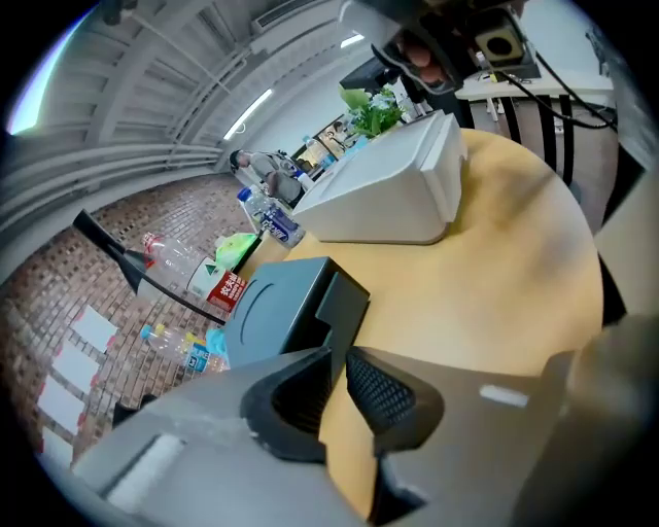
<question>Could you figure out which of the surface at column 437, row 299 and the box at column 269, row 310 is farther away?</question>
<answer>The box at column 269, row 310</answer>
